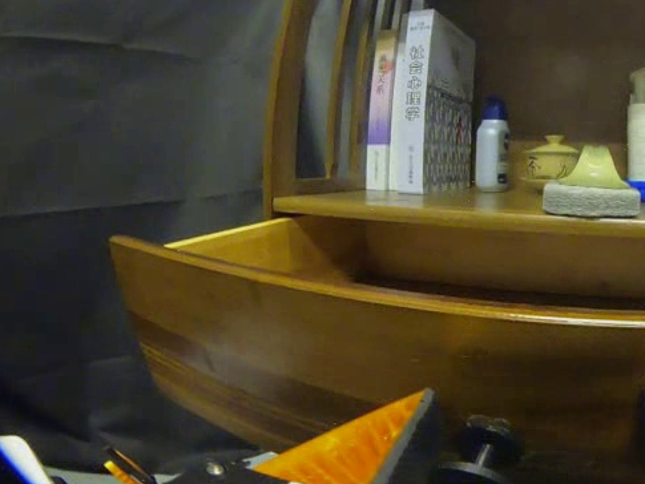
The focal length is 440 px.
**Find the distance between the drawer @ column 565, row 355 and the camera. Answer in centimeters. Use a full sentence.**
Looking through the camera, the drawer @ column 565, row 355 is about 12.4cm away.

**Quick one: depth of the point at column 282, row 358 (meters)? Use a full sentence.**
The point at column 282, row 358 has a depth from the camera of 0.203m.

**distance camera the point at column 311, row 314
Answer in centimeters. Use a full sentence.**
From where the picture was taken, the point at column 311, row 314 is about 18.3cm away.

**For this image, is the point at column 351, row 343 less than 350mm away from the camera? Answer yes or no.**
yes

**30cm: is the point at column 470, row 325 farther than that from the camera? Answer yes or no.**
no

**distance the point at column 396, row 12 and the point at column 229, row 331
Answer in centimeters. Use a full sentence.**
As the crow flies, the point at column 396, row 12 to the point at column 229, row 331 is 55.6cm.

